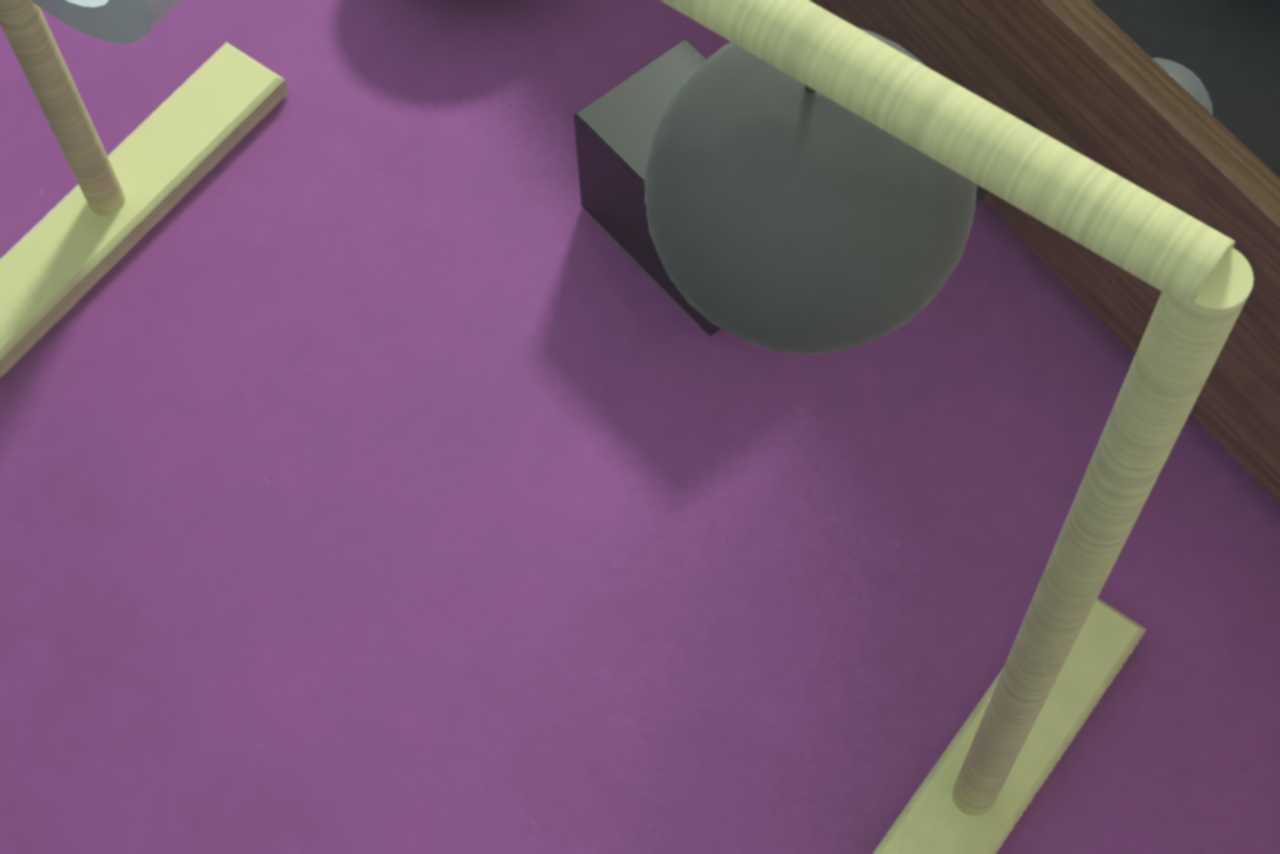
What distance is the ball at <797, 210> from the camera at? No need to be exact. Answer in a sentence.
The ball at <797, 210> lies at roughly 0.36 metres from the camera.

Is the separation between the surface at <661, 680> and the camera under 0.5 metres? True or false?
false

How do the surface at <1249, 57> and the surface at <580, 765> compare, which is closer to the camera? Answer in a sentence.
Weighing the surface at <1249, 57> against the surface at <580, 765> for camera distance, the nearer is the surface at <580, 765>.

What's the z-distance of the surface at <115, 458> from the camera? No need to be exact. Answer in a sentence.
From where the picture was taken, the surface at <115, 458> is about 0.68 metres away.

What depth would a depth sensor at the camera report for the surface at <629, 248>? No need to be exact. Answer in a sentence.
The distance from the camera to the surface at <629, 248> is 0.71 metres.

